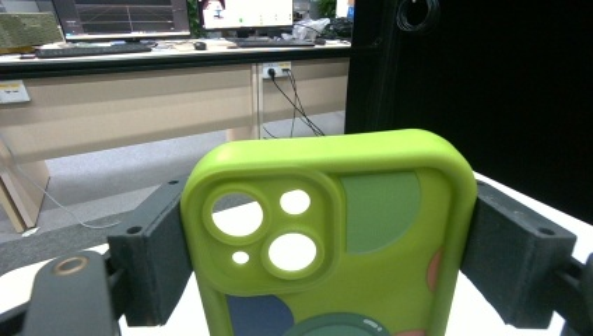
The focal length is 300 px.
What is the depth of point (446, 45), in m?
1.20
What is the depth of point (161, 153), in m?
2.18
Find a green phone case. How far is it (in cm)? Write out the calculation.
Position in the image: (326, 261)
Opposite edges: (186, 233), (466, 233)
Apparent size = 466 - 186 = 280 px
Actual size ~ 7.2 cm
Depth = focal length * actual size / apparent size = 300 * 7.2 / 280 = 7.7 cm
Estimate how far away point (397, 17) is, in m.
1.29
